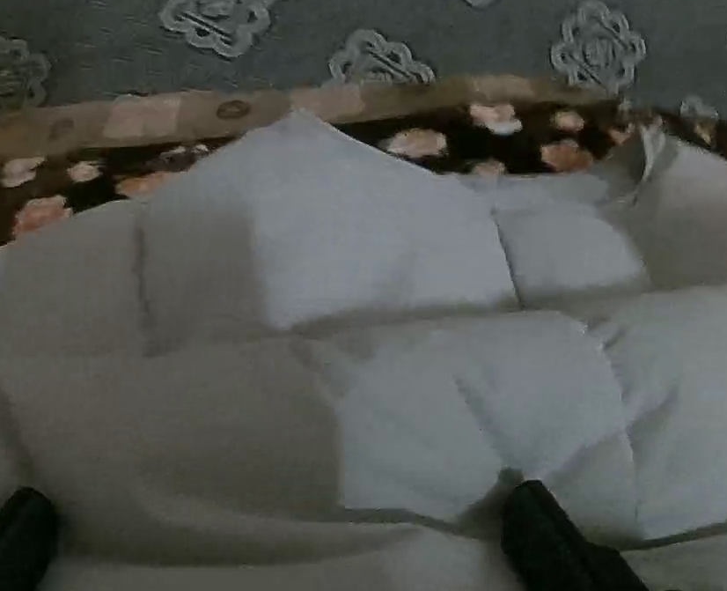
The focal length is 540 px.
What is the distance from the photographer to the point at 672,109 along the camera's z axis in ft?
1.326

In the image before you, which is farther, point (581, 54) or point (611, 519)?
point (581, 54)

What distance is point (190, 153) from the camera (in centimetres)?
31.8

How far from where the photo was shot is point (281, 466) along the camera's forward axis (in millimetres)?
109

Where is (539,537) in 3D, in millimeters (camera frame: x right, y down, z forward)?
(35, 45, 93)

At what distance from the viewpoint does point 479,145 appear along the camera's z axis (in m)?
0.332

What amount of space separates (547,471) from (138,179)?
27.4cm

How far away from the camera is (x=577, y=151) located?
1.091ft

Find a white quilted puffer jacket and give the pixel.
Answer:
[275, 328]

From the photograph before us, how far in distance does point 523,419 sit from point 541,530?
0.109 feet

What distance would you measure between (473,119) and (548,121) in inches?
2.24

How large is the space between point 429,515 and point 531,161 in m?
0.263

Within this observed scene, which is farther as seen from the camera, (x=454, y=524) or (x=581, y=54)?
(x=581, y=54)

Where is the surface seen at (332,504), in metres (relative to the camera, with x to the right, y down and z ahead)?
(-0.006, 0.043, 0.107)

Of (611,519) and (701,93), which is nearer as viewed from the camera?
(611,519)

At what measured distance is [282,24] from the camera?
372mm

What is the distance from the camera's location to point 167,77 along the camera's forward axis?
0.380 meters

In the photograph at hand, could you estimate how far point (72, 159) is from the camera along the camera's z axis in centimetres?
31.8
